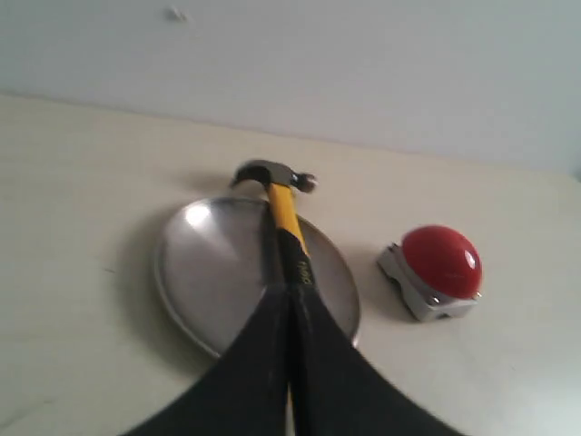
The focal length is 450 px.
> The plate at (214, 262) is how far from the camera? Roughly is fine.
approx. 43 centimeters
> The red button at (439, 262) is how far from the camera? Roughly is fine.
approx. 45 centimeters
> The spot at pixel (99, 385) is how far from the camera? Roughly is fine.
approx. 32 centimeters
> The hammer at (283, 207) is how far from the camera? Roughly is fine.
approx. 49 centimeters
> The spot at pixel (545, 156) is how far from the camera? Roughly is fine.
approx. 89 centimeters
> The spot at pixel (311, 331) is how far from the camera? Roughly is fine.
approx. 9 centimeters
